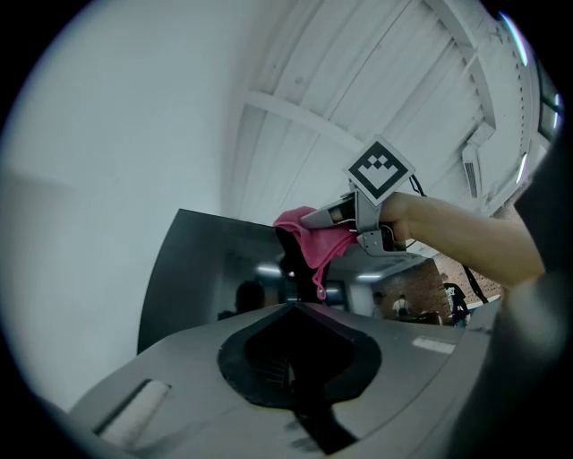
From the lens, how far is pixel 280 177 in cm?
149.6

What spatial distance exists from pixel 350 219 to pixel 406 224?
78 mm

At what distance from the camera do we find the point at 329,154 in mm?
1276

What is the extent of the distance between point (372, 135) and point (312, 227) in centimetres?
149.3

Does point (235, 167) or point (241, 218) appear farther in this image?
point (241, 218)

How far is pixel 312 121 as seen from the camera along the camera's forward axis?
3.163ft

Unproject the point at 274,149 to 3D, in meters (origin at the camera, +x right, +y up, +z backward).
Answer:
(-0.133, 0.819, -1.230)

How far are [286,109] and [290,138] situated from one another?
11.31 inches

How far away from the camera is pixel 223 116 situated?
525 mm

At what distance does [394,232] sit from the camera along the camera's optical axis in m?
0.156

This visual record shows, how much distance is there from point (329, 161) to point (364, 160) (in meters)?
1.428

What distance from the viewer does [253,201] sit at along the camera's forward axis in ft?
5.841

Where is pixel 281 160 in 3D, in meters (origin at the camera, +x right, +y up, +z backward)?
(-0.065, 0.744, -1.338)

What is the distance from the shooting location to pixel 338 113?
92.9cm

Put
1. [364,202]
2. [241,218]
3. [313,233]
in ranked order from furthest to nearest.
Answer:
[241,218] > [313,233] > [364,202]

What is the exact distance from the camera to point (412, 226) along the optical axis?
0.449ft

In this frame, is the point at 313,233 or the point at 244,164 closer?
the point at 313,233

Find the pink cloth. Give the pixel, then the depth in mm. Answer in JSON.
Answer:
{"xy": [315, 247], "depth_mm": 224}
